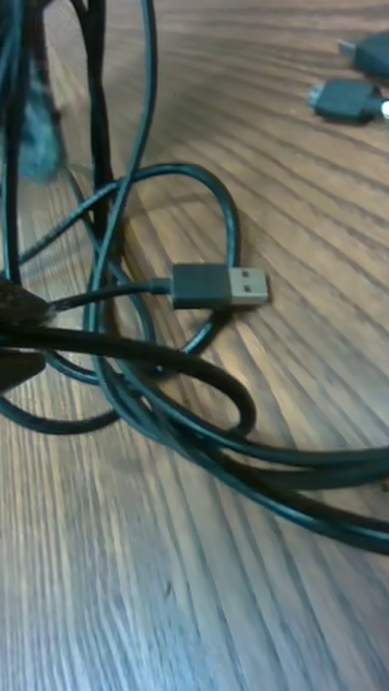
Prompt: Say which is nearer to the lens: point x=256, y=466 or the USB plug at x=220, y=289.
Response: point x=256, y=466

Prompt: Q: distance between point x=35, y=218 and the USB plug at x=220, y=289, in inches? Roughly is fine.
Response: 8

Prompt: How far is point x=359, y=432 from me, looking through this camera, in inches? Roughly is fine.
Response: 4

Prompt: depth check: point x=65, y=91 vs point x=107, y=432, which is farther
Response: point x=65, y=91

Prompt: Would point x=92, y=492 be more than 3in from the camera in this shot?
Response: yes

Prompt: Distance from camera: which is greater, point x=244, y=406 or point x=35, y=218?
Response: point x=35, y=218

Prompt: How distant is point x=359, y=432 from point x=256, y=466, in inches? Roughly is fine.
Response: 1

